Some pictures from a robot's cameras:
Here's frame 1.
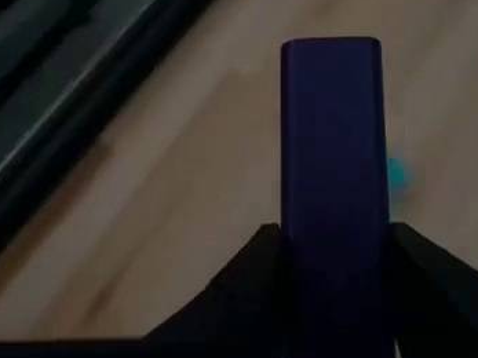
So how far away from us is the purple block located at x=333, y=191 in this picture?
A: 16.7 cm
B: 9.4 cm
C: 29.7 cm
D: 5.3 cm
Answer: B
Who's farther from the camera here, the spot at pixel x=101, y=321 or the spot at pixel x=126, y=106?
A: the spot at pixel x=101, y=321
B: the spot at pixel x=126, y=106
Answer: B
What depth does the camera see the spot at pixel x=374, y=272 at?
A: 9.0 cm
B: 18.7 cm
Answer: A
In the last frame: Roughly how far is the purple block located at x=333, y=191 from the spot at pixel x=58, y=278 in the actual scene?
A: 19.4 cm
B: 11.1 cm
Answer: A
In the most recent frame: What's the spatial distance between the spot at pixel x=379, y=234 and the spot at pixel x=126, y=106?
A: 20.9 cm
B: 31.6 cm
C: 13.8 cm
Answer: A
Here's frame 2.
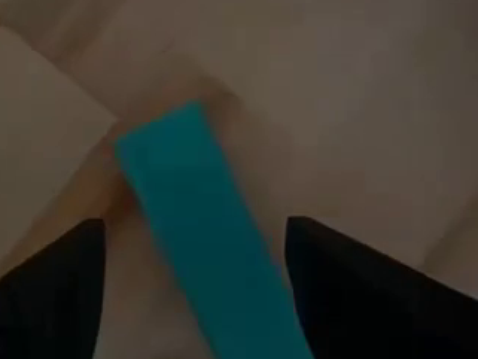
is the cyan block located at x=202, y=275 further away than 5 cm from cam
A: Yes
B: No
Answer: A
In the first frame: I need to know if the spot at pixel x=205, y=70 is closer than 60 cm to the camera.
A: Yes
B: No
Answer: A
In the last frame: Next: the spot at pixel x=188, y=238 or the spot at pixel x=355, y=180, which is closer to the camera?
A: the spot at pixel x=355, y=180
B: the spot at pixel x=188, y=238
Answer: B
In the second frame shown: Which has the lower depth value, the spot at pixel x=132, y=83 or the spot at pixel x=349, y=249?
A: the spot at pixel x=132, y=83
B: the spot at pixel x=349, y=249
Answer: B
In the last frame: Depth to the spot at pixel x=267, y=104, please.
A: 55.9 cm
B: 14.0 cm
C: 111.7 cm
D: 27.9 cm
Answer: B
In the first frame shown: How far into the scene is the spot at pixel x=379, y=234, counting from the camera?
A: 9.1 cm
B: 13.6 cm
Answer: A
